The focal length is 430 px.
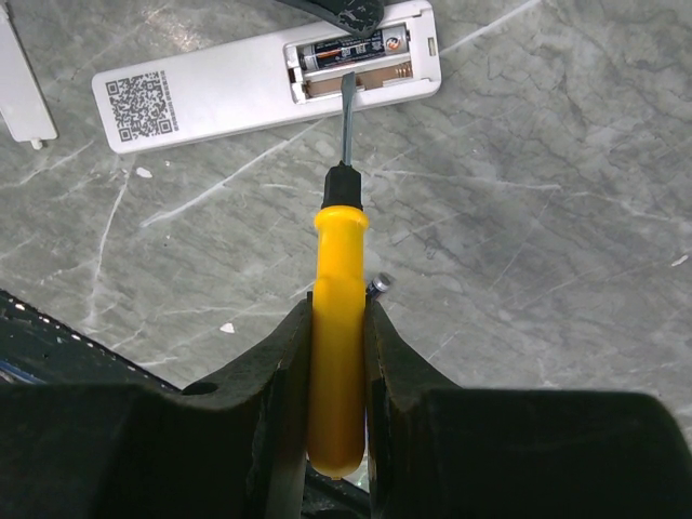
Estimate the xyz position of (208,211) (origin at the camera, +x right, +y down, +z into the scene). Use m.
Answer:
(-0.080, -0.025, 0.233)

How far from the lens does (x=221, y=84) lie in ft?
0.59

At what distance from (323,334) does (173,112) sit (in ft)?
0.43

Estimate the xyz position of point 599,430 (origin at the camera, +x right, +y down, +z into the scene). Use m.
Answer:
(0.019, 0.014, 0.033)

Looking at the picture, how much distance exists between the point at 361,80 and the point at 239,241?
0.367 feet

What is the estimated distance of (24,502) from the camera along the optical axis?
0.03 m

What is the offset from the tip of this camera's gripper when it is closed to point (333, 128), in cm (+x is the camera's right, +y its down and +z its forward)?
(-0.5, -8.1, 5.7)

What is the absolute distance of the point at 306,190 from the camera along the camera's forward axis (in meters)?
0.22

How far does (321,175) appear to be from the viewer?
21.8 cm

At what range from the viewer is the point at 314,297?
12.3cm

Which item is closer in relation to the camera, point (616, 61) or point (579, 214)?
point (616, 61)

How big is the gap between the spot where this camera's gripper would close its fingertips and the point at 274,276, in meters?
0.11

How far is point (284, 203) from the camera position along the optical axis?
22.7cm

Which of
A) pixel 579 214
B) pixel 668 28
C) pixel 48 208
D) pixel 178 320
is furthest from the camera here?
pixel 178 320

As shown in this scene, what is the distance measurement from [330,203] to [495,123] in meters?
0.12

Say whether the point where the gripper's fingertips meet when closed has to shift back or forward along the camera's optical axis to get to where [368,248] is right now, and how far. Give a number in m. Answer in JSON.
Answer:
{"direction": "forward", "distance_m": 0.087}

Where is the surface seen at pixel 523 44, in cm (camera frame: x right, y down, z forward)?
(7.4, -9.2, 18.3)

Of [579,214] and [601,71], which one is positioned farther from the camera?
[579,214]

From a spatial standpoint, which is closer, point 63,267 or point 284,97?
point 284,97

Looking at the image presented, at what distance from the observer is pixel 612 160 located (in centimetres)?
20.4

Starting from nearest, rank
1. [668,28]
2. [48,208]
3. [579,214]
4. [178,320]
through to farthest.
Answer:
1. [668,28]
2. [579,214]
3. [48,208]
4. [178,320]

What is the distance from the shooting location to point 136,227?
9.48 inches

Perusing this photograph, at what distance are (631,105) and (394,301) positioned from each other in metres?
0.15

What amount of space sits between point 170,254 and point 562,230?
219 millimetres

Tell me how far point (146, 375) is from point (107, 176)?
14.6 centimetres

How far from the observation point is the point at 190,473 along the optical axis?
0.03 meters

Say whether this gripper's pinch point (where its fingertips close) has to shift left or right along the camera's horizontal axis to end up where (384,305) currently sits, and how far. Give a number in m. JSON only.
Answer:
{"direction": "right", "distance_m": 0.023}
